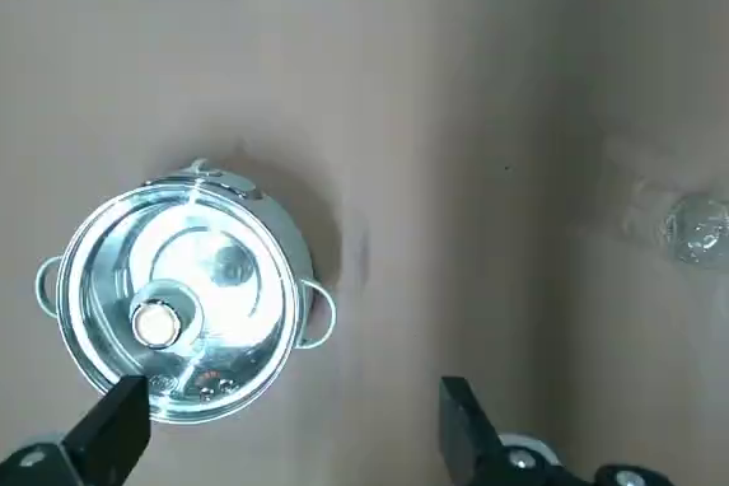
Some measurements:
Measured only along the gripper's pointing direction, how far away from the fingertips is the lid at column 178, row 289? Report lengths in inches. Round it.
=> 12 in
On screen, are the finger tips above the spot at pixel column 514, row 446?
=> yes
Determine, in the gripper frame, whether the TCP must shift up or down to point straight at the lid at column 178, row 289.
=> down
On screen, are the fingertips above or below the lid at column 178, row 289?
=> below
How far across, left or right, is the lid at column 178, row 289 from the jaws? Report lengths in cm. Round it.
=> left by 13 cm
